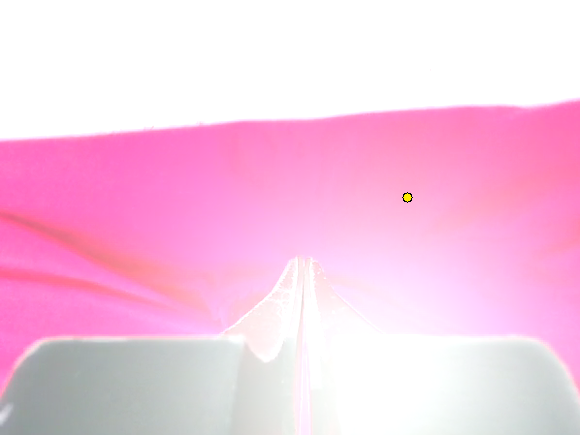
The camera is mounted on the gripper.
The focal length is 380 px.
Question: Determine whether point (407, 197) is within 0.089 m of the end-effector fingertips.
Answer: Yep.

